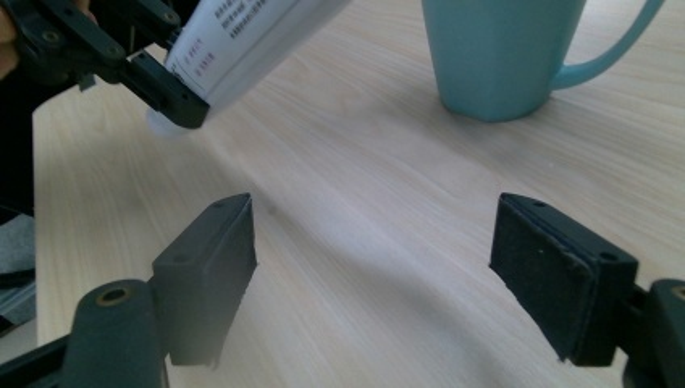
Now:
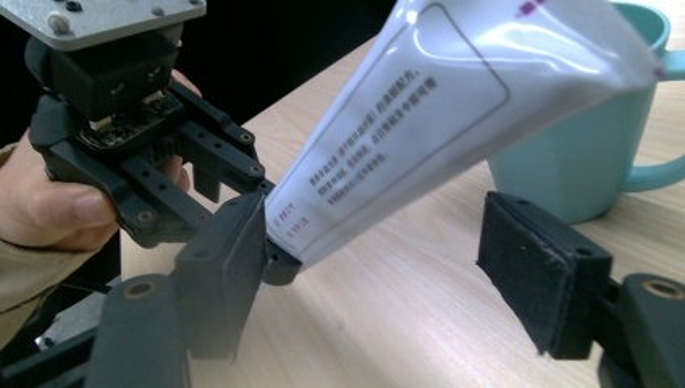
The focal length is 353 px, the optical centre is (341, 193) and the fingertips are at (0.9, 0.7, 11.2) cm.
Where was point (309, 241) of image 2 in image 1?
[216, 81]
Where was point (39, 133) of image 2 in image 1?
out of view
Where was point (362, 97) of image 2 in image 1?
out of view
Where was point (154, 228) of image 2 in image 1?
[61, 52]
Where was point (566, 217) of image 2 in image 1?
[498, 113]
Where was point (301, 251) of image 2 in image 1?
[208, 92]
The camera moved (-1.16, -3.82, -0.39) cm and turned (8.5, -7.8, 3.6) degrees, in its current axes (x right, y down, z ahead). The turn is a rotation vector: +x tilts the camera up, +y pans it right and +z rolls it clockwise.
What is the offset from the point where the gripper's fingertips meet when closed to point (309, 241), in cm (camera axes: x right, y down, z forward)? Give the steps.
Match in image 1: (216, 81)
Lens distortion: small
Corrected for the turn = (216, 81) rotated by (-8.5, 7.8, -3.6) degrees = (266, 145)
Shift in y = 145 - 241 = -96 px
Pixels from centre = 145 - 193 = -48 px
Depth = (focal length * move down - pixels from centre * move ahead) / shift = (353 * (-3.82) - (-48) * (-0.39)) / (-96) = (-1348.46 - 18.72) / (-96) = -1367.18 / (-96) = 14.2 cm
Right of the camera = (x - centre x) * depth / focal length = (309 - 341) * 14.2 / 353 = -1.3 cm
Down from the camera = (y - centre y) * depth / focal length = (241 - 193) * 14.2 / 353 = 1.9 cm
From the fingertips = (right, down, depth) - fingertips = (-1.3, 1.9, 14.2) - (0.9, 0.7, 11.2) = (-2.2, 1.2, 3.0) cm
Between the fingers? no
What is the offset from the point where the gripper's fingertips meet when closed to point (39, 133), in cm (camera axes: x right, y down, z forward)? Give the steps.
Match in image 1: out of view, so can't triangulate
Estimated depth ~ 14.6 cm
Right of the camera ~ -12.7 cm
Down from the camera ~ -2.5 cm
From the fingertips = (right, down, depth) - fingertips = (-12.7, -2.5, 14.6) - (0.9, 0.7, 11.2) = (-13.6, -3.2, 3.4) cm
Between the fingers? no
